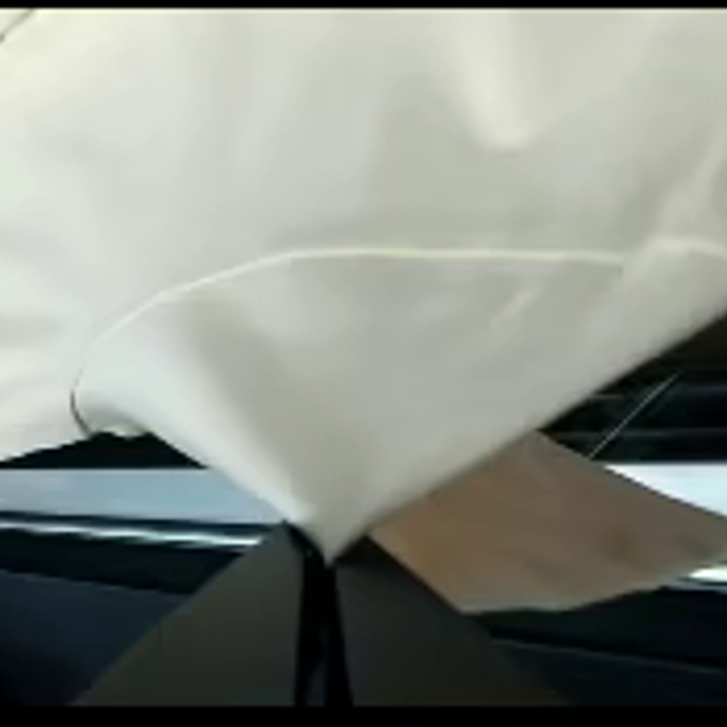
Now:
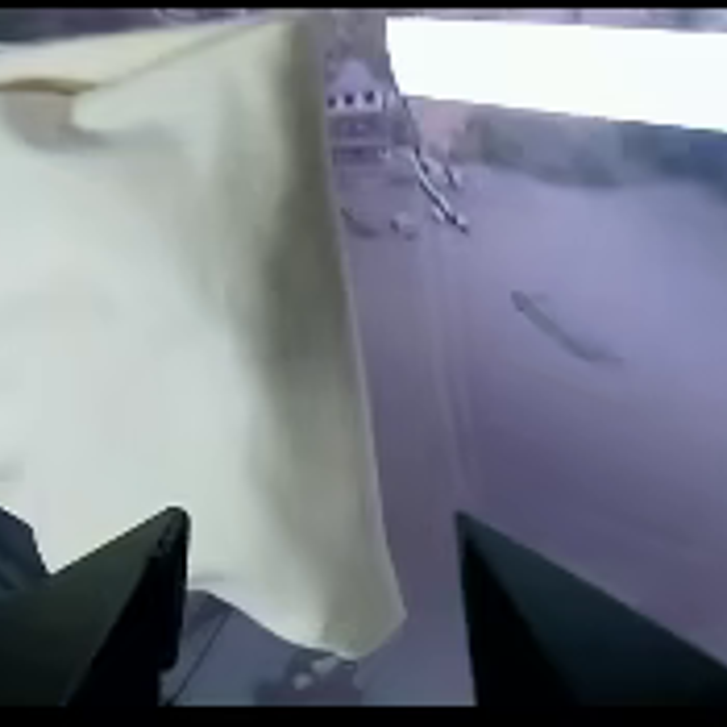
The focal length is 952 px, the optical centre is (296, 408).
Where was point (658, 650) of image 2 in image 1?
on the gripper
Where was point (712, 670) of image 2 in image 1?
on the gripper
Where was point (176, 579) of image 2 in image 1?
on the gripper
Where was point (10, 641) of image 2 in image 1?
on the gripper
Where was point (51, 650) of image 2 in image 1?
on the gripper
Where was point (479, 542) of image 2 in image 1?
on the gripper
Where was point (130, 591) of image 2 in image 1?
on the gripper
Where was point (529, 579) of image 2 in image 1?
on the gripper
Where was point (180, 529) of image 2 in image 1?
on the gripper
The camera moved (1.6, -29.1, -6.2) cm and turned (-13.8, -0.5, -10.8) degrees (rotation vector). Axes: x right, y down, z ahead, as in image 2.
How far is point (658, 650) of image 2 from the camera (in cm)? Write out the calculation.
Same point in image 1: it moves with the camera, so can't triangulate
Estimated depth ≈ 10.2 cm
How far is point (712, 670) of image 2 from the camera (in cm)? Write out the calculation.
Same point in image 1: it moves with the camera, so can't triangulate
Estimated depth ≈ 9.7 cm
